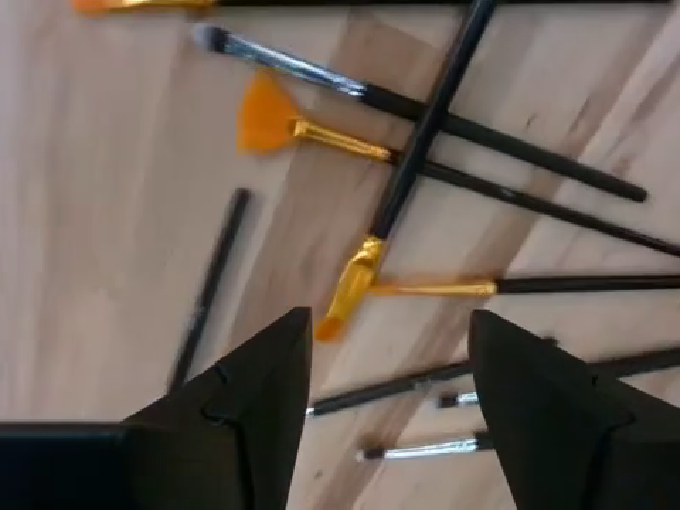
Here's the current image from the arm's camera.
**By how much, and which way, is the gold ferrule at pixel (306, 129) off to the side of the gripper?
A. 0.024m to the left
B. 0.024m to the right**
A. 0.024m to the left

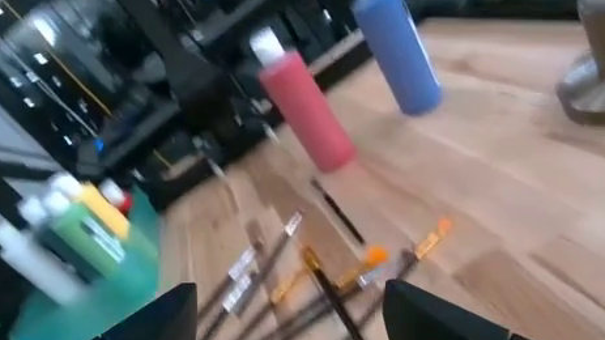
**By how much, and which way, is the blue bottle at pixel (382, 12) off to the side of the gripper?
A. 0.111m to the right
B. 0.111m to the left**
A. 0.111m to the right

